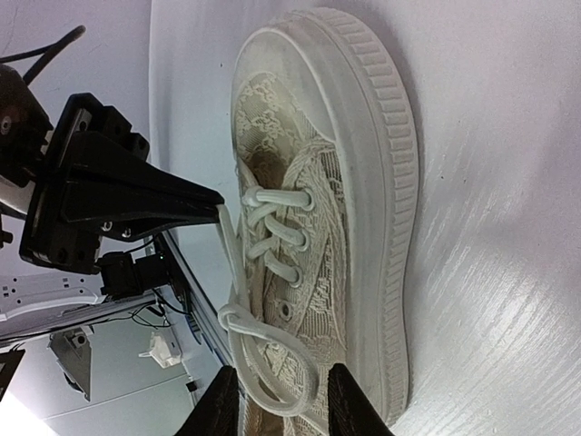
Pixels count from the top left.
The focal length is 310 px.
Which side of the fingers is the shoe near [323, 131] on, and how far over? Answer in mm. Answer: Right: 12 millimeters.
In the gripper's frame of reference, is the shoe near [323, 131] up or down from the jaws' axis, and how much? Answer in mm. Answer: Up: 68 millimeters.
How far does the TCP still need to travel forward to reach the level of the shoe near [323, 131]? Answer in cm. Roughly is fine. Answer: 5 centimeters.
